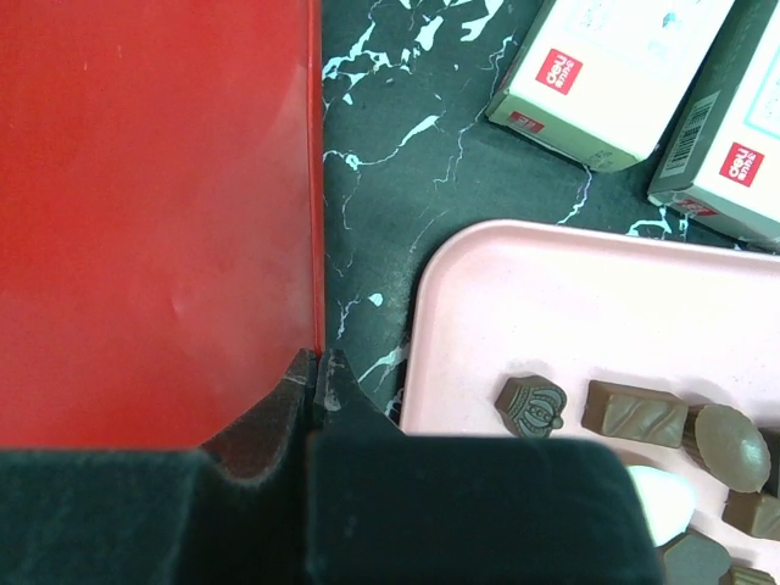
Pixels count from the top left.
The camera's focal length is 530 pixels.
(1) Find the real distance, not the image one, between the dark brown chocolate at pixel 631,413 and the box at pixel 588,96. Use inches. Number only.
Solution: 4.8
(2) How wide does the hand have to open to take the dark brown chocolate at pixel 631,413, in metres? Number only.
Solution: 0.021
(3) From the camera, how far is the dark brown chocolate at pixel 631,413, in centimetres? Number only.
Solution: 20.6
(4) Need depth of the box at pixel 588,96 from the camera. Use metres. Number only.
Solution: 0.181
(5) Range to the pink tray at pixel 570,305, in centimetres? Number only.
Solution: 21.8
